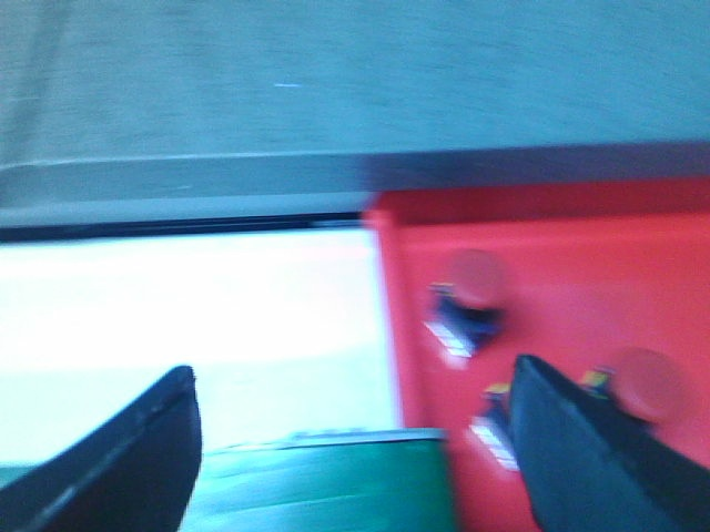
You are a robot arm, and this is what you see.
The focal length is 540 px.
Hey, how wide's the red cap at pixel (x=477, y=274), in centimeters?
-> 3.2 centimeters
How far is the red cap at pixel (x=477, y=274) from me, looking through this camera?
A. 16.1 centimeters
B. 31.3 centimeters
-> B. 31.3 centimeters
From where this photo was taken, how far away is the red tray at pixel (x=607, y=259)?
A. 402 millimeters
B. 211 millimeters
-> A. 402 millimeters
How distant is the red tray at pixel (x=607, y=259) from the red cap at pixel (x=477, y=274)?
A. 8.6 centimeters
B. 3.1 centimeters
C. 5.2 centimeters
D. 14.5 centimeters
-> D. 14.5 centimeters
